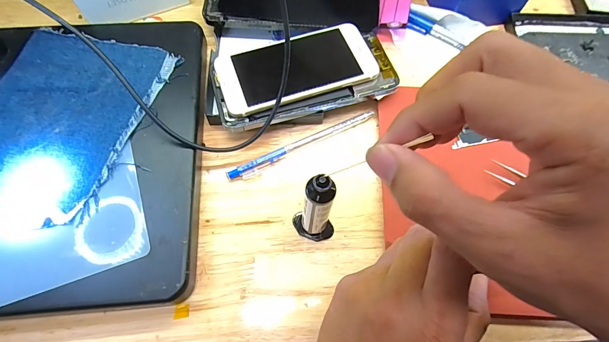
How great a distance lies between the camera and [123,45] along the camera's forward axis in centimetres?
29.6

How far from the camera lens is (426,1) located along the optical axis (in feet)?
1.21

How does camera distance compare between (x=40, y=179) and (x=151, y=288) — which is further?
(x=40, y=179)

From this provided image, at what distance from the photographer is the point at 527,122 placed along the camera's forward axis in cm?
10.8

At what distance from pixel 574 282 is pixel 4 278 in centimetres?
31.1

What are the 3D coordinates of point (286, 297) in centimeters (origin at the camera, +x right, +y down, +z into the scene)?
(-1.3, 9.2, 24.1)

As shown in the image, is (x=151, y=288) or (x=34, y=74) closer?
(x=151, y=288)

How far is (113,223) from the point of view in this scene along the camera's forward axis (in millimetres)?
335

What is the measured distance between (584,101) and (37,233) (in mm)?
306

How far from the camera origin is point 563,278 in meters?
0.11

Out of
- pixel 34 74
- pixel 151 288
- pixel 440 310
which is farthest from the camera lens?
pixel 34 74

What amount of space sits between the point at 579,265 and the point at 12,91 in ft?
1.25

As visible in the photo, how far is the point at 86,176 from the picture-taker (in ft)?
0.81

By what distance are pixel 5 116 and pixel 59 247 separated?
123mm

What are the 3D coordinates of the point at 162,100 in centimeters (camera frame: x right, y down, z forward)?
(-12.1, -6.0, 28.2)

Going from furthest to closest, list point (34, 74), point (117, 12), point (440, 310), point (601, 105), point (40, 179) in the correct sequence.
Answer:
point (117, 12) → point (34, 74) → point (40, 179) → point (440, 310) → point (601, 105)

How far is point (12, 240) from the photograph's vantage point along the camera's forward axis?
0.743ft

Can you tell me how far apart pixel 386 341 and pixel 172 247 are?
0.15m

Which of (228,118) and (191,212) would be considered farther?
(228,118)

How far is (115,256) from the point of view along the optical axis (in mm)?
328

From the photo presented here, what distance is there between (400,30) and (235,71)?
174 millimetres

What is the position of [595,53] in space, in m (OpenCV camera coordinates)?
(0.291, -0.118, 0.333)

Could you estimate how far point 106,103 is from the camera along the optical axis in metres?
0.27
